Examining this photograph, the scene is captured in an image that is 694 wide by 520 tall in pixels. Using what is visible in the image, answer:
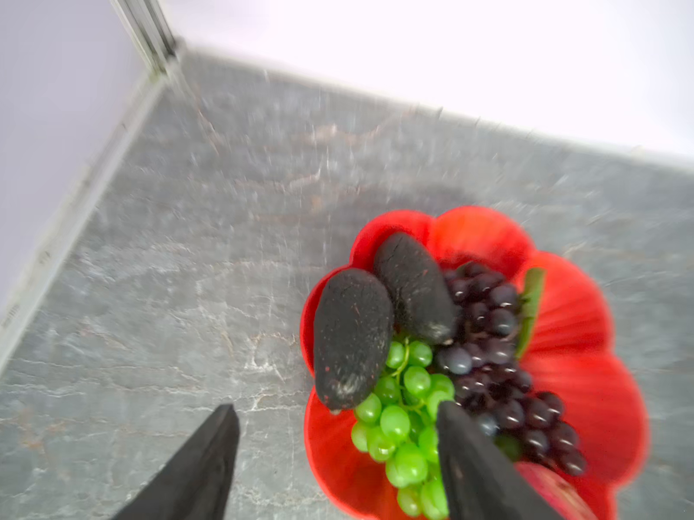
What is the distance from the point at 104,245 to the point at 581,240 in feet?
1.62

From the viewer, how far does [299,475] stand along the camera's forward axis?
233 mm

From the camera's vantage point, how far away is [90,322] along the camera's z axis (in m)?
0.25

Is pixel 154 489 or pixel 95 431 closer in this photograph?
pixel 154 489

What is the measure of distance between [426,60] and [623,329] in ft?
1.10

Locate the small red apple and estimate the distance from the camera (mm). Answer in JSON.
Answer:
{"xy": [554, 491], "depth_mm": 189}

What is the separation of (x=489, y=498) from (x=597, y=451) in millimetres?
236

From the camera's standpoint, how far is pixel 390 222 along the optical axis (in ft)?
0.85

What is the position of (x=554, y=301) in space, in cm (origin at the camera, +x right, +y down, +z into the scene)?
(17.8, 3.3, 26.6)

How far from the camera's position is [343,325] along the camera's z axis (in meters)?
0.19

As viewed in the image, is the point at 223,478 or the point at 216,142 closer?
the point at 223,478

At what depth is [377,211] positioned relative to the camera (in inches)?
12.45

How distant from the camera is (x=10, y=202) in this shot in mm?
266

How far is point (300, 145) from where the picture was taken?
1.098 ft

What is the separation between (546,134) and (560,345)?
24.9cm

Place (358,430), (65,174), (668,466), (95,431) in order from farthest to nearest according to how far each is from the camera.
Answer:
1. (65,174)
2. (668,466)
3. (95,431)
4. (358,430)

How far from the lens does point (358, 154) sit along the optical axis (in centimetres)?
33.8

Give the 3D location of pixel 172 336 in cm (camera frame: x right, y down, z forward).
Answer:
(-15.9, 6.5, 25.6)
